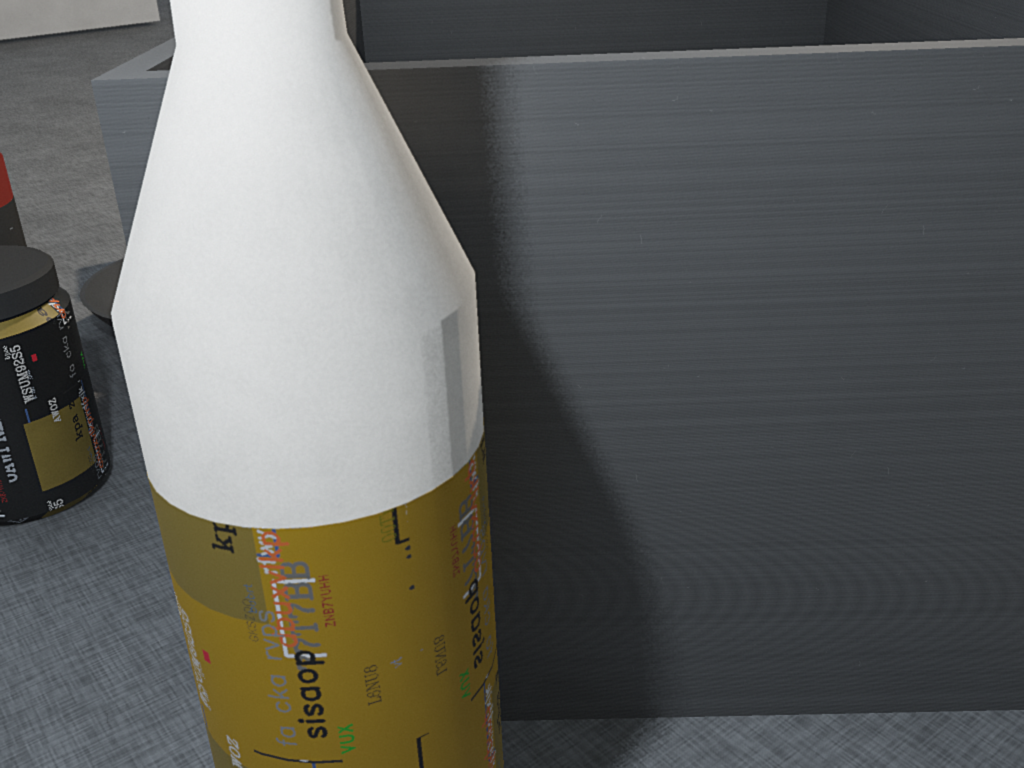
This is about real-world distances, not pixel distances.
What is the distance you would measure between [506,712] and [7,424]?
257 millimetres

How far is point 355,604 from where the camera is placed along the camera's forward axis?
0.215m

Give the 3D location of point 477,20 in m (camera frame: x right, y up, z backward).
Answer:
(-0.021, 0.219, -0.626)

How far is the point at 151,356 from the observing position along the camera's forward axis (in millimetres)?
196

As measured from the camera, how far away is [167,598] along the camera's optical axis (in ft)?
1.400

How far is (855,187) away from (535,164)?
8.4 cm

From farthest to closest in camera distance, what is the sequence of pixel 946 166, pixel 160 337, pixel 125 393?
1. pixel 125 393
2. pixel 946 166
3. pixel 160 337

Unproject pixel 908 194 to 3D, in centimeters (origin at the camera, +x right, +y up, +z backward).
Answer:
(10.4, 5.0, -27.3)

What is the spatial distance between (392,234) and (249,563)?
7.2cm

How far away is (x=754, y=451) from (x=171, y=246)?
185 millimetres

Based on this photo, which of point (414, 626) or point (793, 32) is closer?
point (414, 626)

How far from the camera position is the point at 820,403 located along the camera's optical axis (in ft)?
0.990

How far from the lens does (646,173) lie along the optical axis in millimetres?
272

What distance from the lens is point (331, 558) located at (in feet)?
0.685

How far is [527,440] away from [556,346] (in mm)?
32

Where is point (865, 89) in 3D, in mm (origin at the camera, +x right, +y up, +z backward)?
(89, 74, -261)

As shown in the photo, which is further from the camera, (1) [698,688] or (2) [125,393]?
(2) [125,393]

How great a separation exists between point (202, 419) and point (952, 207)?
0.654 feet

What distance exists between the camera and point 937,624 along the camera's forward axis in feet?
1.109

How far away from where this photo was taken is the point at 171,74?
7.66 inches

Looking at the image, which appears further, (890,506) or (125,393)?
(125,393)

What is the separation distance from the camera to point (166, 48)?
30.5cm

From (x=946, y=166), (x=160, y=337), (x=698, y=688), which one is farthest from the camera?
(x=698, y=688)
